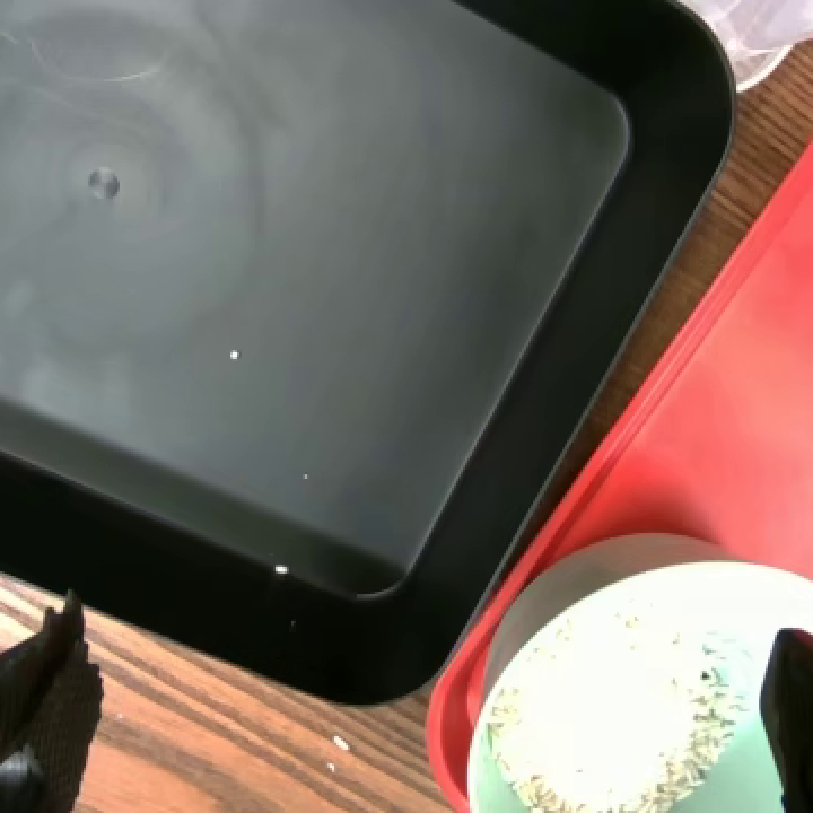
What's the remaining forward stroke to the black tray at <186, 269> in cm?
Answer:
The forward offset of the black tray at <186, 269> from the gripper's fingertips along the approach axis is 12.7 centimeters.
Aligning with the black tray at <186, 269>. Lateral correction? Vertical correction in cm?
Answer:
The end effector points straight at the black tray at <186, 269> after shifting 6.7 centimeters left and 1.8 centimeters up.
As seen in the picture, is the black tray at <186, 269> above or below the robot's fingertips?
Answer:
In the picture, the black tray at <186, 269> is above the robot's fingertips.
